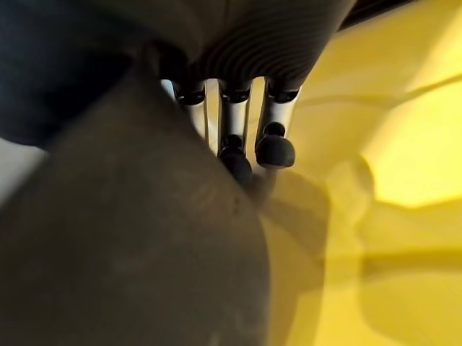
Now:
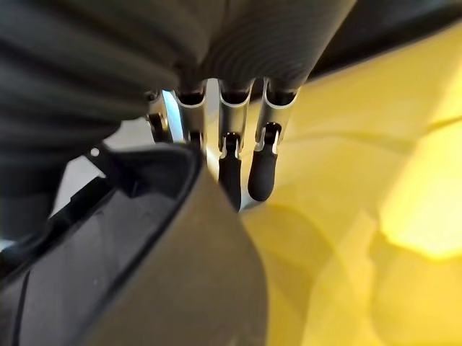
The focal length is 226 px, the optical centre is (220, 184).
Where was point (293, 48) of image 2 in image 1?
on the gripper
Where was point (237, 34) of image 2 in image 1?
on the gripper
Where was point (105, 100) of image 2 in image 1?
on the gripper
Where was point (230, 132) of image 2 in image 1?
on the gripper
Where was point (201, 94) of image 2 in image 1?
on the gripper
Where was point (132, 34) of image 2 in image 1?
on the gripper
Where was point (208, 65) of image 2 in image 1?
on the gripper
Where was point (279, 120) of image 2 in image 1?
on the gripper
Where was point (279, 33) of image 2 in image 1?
on the gripper
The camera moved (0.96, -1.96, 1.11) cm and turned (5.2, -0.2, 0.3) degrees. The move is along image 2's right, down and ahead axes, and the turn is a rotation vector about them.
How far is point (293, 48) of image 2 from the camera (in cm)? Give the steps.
Match in image 1: it moves with the camera, so can't triangulate
Estimated depth ≈ 6.8 cm
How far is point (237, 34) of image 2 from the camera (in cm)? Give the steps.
Match in image 1: it moves with the camera, so can't triangulate
Estimated depth ≈ 6.0 cm
